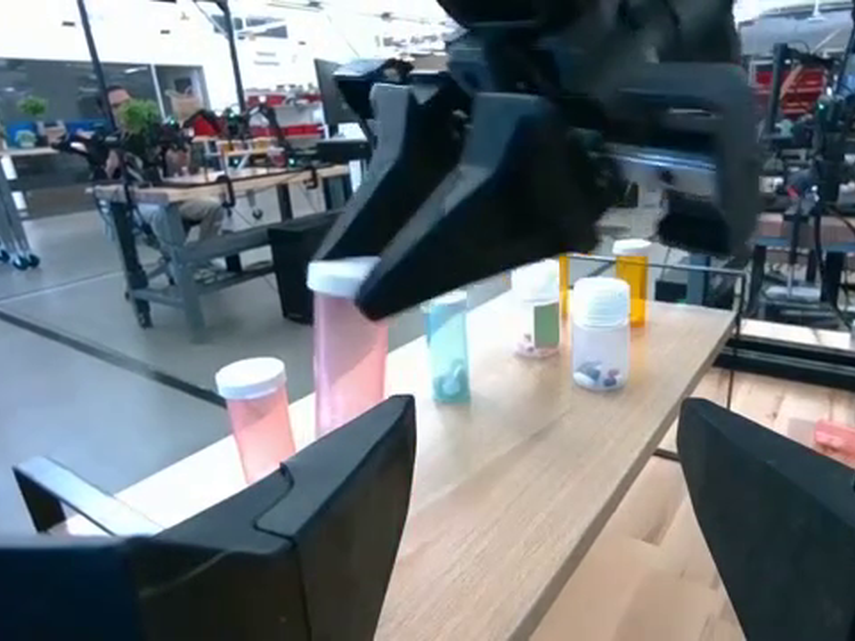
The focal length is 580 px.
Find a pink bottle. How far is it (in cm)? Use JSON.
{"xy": [250, 380], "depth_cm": 23.4}
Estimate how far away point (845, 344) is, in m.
0.70
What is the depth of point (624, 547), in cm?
42.1
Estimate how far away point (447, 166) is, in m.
0.23
